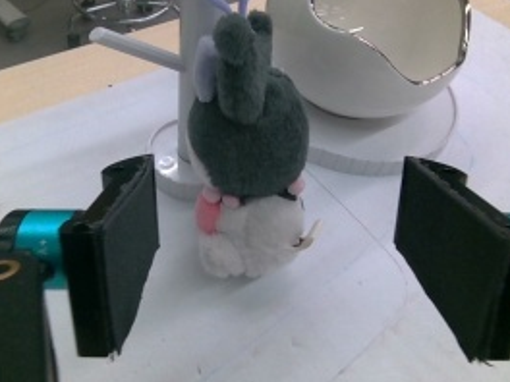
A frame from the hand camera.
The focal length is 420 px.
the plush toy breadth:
51 millimeters
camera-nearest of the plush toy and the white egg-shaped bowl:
the plush toy
